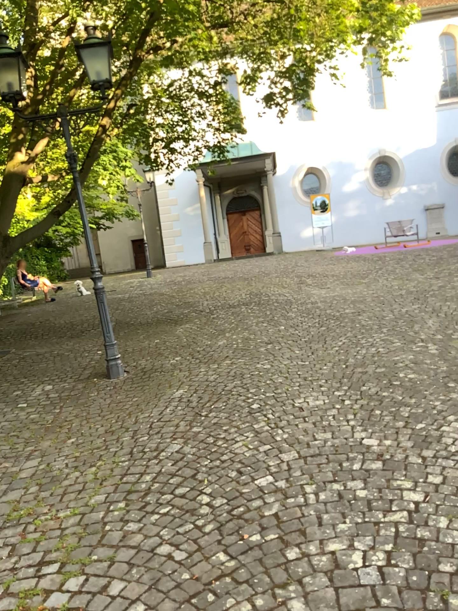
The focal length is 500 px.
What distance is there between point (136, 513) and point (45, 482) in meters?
0.87

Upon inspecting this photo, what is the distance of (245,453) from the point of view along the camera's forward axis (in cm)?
304

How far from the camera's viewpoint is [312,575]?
1.89 meters

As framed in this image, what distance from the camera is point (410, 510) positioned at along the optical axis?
2172 millimetres

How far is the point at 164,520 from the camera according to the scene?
2436 mm

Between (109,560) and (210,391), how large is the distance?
2.29 metres

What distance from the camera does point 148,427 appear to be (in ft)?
12.5

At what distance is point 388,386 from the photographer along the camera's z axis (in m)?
3.77

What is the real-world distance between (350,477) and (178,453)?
115 centimetres

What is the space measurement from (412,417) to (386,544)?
1.28 meters

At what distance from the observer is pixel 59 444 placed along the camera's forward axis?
12.3 ft

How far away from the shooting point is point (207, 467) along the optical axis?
293 centimetres

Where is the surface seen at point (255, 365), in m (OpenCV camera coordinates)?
(0.27, 0.66, 4.99)

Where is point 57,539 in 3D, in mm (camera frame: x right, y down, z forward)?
(-822, 1159, 2430)

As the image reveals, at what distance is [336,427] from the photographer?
3.19m

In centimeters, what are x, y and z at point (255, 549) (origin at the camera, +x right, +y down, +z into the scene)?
(11, 104, 210)
